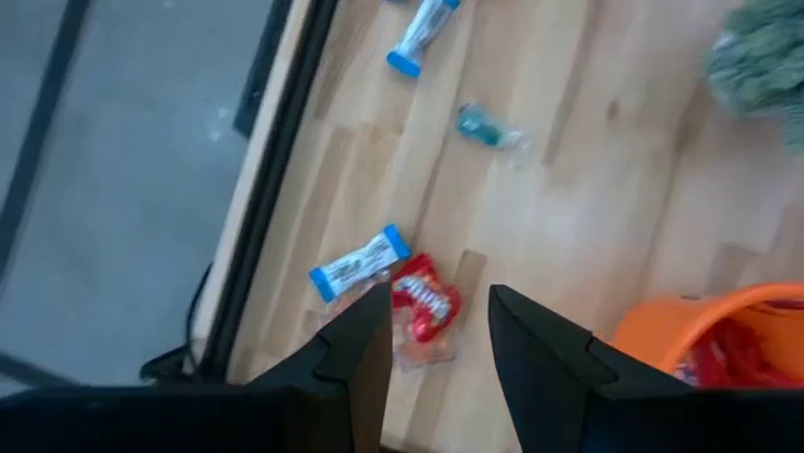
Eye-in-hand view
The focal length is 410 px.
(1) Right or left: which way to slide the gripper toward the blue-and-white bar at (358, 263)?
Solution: left
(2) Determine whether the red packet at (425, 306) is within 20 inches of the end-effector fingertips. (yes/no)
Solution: yes
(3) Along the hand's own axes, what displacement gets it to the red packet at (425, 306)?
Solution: right by 0.2 inches / down by 5.1 inches / forward by 8.5 inches
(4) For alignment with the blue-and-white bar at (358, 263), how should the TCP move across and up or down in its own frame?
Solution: left by 2.1 inches / down by 3.9 inches
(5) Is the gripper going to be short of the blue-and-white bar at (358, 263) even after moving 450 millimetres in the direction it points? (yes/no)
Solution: no
